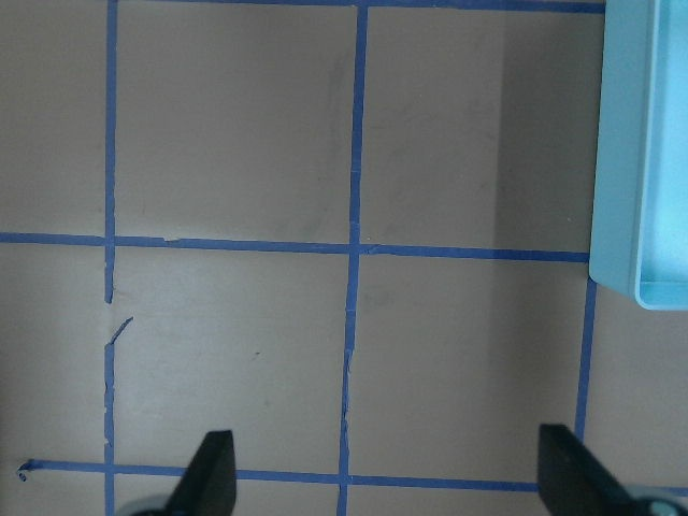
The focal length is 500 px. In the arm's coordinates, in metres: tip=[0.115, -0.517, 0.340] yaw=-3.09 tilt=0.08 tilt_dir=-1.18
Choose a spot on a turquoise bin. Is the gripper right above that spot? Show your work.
Turquoise bin: at (639, 246)
Going straight down, the gripper lands at: (368, 308)
Gap right in the image ≈ 0.215 m
Gap up in the image ≈ 0.060 m
Image right, in the arm's axes = (cos(yaw), sin(yaw)) = (cos(-3.09), sin(-3.09)) = (-0.999, -0.052)
Image up, in the arm's axes = (-sin(yaw), cos(yaw)) = (0.052, -0.999)
Move = gap right × image right + gap up × image up = 0.215 × (-0.999, -0.052) + 0.060 × (0.052, -0.999) = (-0.212, -0.071) m
New position = tip + move = (0.115, -0.517) + (-0.212, -0.071) = (-0.097, -0.588) m
Length of the move = √((-0.212)² + (-0.071)²) = 0.224 m
Lined up (within 0.02 m)? 0.224 ≥ 0.02, so no
